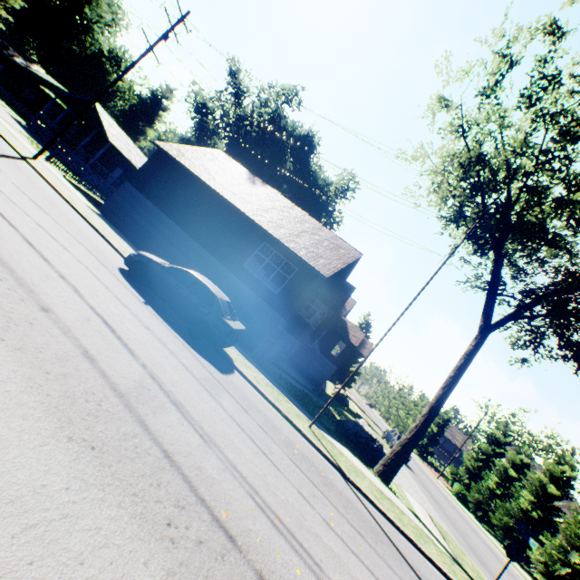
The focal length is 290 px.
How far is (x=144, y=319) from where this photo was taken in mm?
7602

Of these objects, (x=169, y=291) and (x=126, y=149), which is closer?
(x=169, y=291)

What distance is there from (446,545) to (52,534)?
553 inches

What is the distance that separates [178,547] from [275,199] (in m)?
22.5

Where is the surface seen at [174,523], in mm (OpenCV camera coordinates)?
(-1223, 2471, 3070)

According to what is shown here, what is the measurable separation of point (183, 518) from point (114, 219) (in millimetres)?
21585

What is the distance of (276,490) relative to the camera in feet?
17.1

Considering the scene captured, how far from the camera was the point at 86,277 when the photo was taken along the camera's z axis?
7047 millimetres

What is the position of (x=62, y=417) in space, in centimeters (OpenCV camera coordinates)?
(-247, 138, 315)

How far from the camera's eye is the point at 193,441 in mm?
4574

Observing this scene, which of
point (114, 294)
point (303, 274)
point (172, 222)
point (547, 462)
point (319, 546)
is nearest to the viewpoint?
point (319, 546)

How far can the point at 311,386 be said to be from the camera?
32.5 meters

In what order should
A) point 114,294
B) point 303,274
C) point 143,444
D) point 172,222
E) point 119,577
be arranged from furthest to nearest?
point 172,222
point 303,274
point 114,294
point 143,444
point 119,577

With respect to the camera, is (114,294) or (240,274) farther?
(240,274)

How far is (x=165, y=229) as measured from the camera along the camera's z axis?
19.5 meters

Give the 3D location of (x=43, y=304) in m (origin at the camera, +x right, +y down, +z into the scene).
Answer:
(-3.99, 0.24, 4.70)

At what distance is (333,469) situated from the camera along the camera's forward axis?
8.88 m

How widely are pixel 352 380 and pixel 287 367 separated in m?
26.6

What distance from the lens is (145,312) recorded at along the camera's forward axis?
26.7ft

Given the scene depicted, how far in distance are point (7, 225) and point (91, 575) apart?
23.2 ft

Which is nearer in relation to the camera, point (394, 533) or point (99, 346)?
point (99, 346)

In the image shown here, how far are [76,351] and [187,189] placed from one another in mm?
17994

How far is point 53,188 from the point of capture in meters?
13.2
